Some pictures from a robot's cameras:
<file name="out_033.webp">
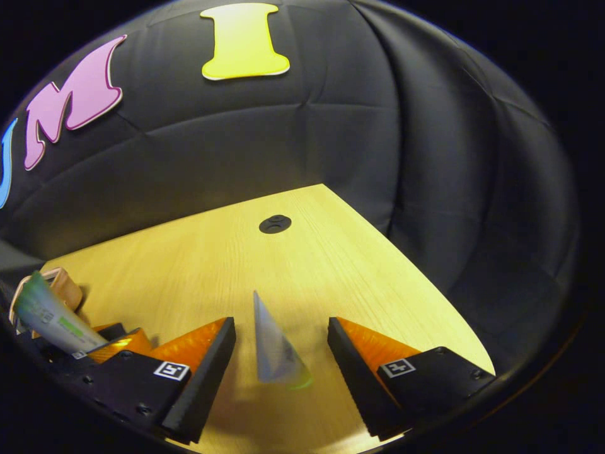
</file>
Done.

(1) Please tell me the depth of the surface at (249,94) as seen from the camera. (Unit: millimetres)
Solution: 285 mm
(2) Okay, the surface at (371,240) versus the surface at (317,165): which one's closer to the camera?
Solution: The surface at (371,240)
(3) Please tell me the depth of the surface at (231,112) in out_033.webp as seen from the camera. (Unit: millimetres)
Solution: 298 mm
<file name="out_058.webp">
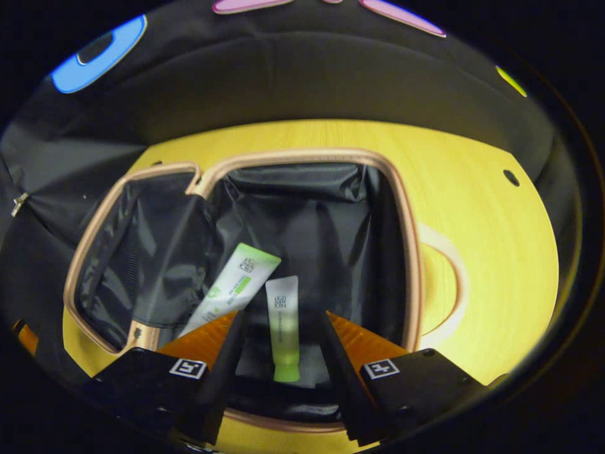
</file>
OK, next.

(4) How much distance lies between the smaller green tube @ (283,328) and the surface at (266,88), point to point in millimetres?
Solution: 410 mm
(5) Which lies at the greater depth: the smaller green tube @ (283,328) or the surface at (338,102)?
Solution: The surface at (338,102)
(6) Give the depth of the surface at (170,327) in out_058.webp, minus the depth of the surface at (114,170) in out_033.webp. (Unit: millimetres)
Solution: -115 mm
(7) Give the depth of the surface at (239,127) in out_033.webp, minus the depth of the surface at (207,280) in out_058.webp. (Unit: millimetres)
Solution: 122 mm
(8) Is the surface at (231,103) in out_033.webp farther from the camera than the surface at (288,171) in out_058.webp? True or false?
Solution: True
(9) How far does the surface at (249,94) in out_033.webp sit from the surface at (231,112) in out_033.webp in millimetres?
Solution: 54 mm
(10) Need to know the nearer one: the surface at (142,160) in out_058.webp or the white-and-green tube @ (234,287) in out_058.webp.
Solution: The white-and-green tube @ (234,287) in out_058.webp
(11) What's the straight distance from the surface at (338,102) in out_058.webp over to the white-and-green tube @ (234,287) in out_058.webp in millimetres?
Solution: 395 mm
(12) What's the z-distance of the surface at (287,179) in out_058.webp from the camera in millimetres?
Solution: 246 mm
